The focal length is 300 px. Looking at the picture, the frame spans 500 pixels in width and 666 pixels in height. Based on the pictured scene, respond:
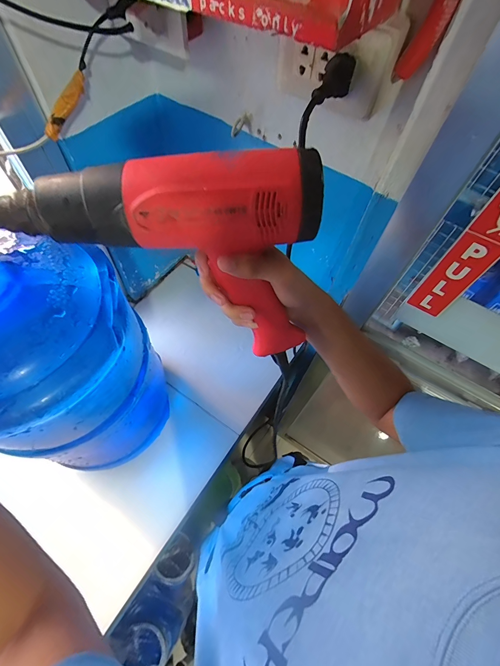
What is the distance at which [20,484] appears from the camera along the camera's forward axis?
1.768 ft

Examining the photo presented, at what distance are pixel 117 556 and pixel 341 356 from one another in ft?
1.762

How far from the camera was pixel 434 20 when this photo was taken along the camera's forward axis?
10.54 inches

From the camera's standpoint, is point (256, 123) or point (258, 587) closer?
point (258, 587)

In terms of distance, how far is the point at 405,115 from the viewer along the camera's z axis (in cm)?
33.9

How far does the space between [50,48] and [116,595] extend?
2.594 ft

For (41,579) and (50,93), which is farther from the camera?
(50,93)

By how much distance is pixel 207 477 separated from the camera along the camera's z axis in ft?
1.971

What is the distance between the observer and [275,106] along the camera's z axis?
42.4 cm

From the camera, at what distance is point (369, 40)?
0.280m

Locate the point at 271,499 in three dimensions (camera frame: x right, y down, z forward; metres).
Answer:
(0.028, 0.218, 0.398)

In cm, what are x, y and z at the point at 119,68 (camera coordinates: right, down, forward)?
(-19.7, -40.2, 46.0)

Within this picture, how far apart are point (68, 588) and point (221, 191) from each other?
14.03 inches

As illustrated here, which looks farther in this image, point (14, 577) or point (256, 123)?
point (256, 123)

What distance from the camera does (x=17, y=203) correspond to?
241mm

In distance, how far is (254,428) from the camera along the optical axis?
144.7 centimetres

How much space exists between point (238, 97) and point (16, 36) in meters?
0.269

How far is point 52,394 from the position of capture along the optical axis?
0.954 ft

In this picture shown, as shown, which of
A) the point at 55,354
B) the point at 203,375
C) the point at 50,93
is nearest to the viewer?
the point at 55,354

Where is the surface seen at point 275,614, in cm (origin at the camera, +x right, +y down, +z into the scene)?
(1.7, 19.6, 21.1)

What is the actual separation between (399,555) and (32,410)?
1.057ft

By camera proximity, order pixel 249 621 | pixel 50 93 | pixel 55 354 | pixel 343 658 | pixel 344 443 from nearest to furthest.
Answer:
pixel 343 658 < pixel 249 621 < pixel 55 354 < pixel 50 93 < pixel 344 443

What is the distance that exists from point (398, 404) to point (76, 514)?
59.0 centimetres
